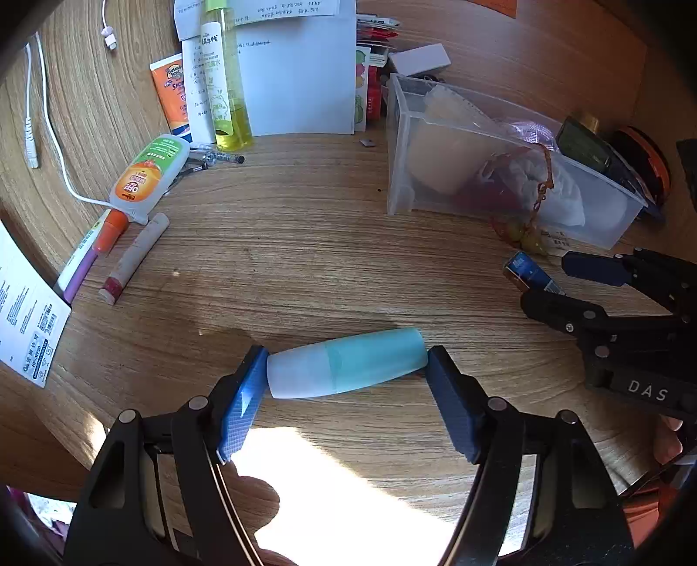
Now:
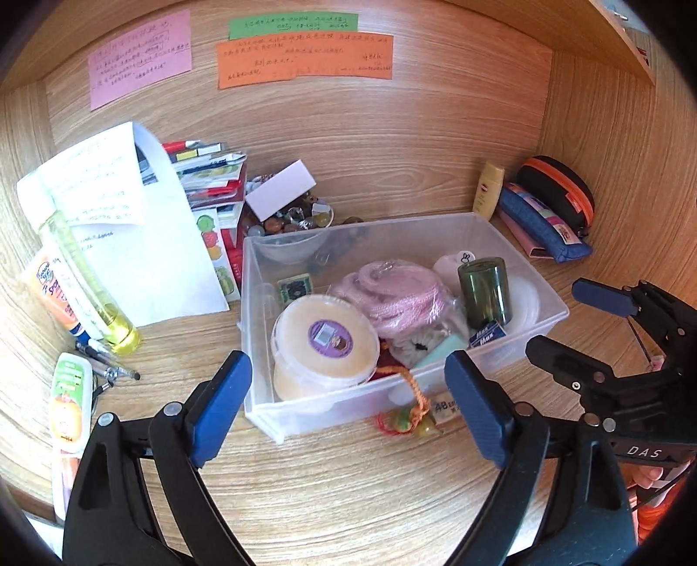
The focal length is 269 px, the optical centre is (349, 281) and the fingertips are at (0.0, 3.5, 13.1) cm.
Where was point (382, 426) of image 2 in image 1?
[495, 228]
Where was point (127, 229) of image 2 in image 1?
[290, 37]
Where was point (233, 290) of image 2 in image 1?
[361, 120]
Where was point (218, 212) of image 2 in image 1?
[371, 51]
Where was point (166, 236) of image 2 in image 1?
[325, 51]
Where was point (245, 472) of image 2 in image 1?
[342, 231]
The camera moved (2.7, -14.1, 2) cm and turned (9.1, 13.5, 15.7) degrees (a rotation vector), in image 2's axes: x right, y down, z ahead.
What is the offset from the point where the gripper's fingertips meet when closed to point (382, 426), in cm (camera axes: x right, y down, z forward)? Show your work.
Match in image 1: (495, 228)
Lens distortion: too large to triangulate
Depth ≈ 18.4 cm
Right of the camera ≈ 2.6 cm
Down from the camera ≈ 11.2 cm
From the fingertips = (right, down, depth) - fingertips = (2.6, 11.2, 18.4) - (0.0, 3.5, 13.1) = (2.6, 7.7, 5.3) cm
Between the fingers? no
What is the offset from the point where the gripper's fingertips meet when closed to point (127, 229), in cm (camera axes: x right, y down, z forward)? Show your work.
Match in image 1: (290, 37)
Lens distortion: too large to triangulate
Depth ≈ 17.4 cm
Right of the camera ≈ -19.7 cm
Down from the camera ≈ -4.6 cm
From the fingertips = (right, down, depth) - fingertips = (-19.7, -4.6, 17.4) - (0.0, 3.5, 13.1) = (-19.7, -8.1, 4.3) cm
Between the fingers? no
